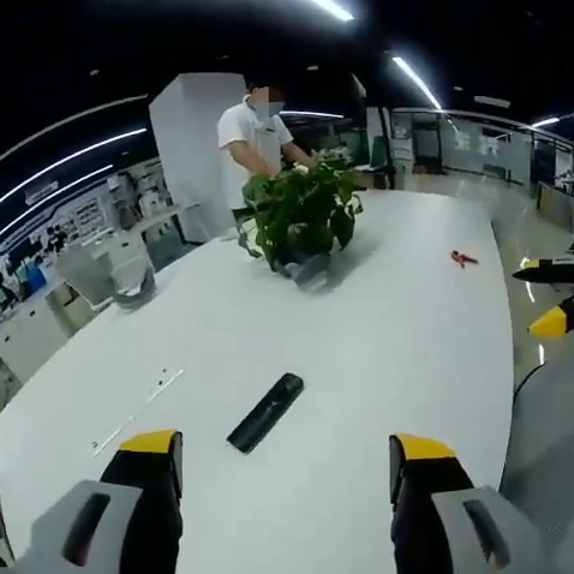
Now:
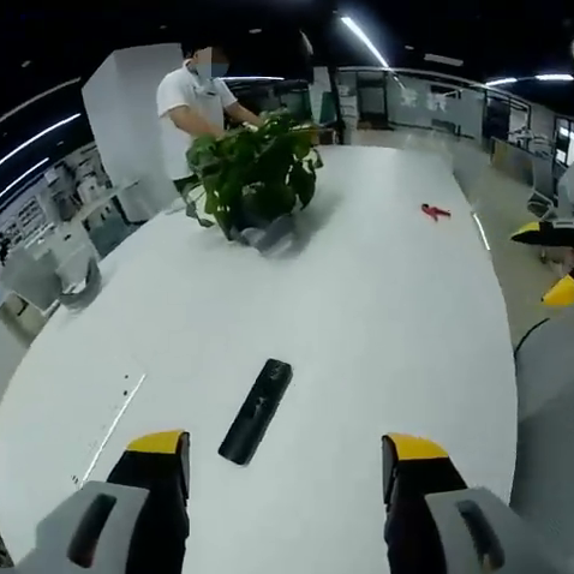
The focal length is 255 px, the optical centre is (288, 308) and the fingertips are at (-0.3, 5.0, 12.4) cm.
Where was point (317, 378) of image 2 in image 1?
[325, 393]
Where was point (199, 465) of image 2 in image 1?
[209, 448]
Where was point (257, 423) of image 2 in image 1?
[266, 421]
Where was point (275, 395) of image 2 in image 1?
[286, 401]
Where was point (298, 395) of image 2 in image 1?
[307, 403]
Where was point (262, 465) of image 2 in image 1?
[262, 456]
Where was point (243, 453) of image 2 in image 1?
[248, 442]
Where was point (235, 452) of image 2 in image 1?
[242, 441]
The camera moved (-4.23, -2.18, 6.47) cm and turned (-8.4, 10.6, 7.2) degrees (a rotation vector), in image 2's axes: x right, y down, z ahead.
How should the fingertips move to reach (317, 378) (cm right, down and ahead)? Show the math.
Same point in image 1: (325, 393)
Lens distortion: small
Corrected for the turn = (325, 393) rotated by (8.4, -10.6, -7.2) degrees = (285, 350)
Parallax in x = 285 − 317 = -32 px
Pixels from centre = 285 − 288 = -3 px
Depth = (focal length × move right − pixels from centre × move ahead) ÷ parallax = (255 × (-4.23) − (-3) × 6.47) ÷ (-32) = (-1078.65 − (-19.41)) ÷ (-32) = -1059.24 ÷ (-32) = 33.1 cm
Right of the camera ≈ 3.9 cm
Down from the camera ≈ 9.5 cm
Offset = (right, down, depth) − fingertips = (3.9, 9.5, 33.1) − (-0.3, 5.0, 12.4) = (4.2, 4.5, 20.7) cm
If I closed now, would that point be between the fingertips? no
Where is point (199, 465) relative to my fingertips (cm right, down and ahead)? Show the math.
Same point in image 1: (209, 448)
Lens distortion: too large to triangulate
Estimated depth ≈ 26.7 cm
Right of the camera ≈ -11.4 cm
Down from the camera ≈ 20.2 cm
Offset = (right, down, depth) − fingertips = (-11.4, 20.2, 26.7) − (-0.3, 5.0, 12.4) = (-11.1, 15.2, 14.3) cm
If I closed now, would that point be between the fingertips? no
